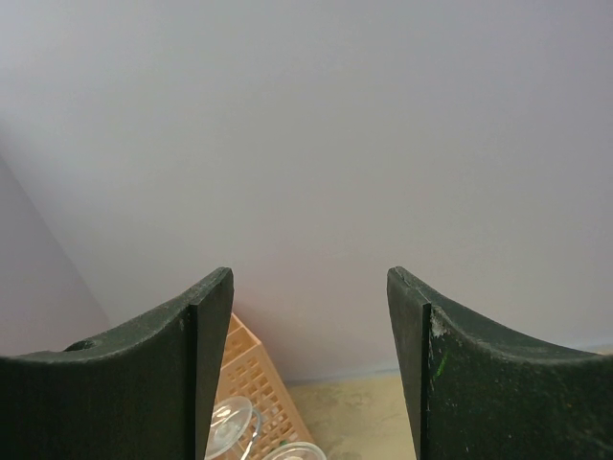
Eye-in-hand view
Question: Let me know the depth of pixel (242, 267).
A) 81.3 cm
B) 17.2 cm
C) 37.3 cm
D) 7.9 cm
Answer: A)

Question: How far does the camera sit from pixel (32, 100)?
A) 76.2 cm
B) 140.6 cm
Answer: A)

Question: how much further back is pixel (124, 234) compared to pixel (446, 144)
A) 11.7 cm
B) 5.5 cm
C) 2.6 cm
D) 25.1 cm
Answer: D)

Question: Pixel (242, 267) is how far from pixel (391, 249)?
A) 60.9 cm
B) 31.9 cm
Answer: B)

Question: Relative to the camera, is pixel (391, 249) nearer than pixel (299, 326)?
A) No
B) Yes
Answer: B)

